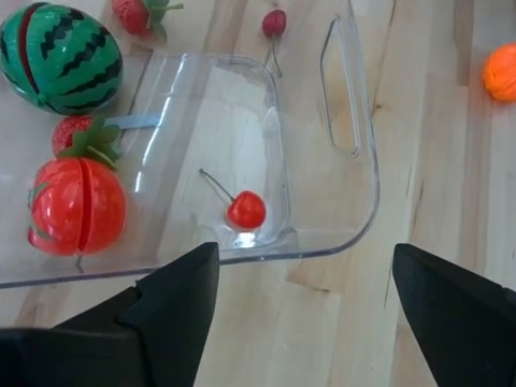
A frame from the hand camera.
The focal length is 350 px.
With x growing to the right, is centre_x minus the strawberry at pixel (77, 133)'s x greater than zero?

yes

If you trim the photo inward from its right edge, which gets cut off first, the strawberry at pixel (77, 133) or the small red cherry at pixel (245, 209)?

the small red cherry

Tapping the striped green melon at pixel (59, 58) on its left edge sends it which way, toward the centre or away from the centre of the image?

toward the centre

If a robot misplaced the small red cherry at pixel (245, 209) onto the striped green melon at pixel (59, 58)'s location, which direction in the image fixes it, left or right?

right

